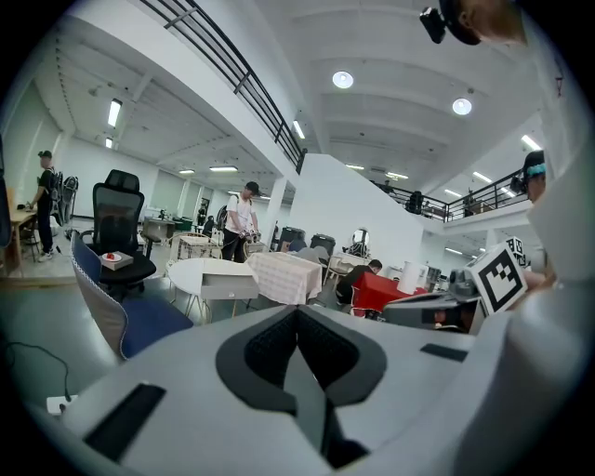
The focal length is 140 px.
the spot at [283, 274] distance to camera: 1.27 m
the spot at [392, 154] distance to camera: 5.39 m
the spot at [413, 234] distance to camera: 3.29 m
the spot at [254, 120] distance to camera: 1.97 m
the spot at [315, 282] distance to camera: 1.67 m
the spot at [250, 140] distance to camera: 2.11 m
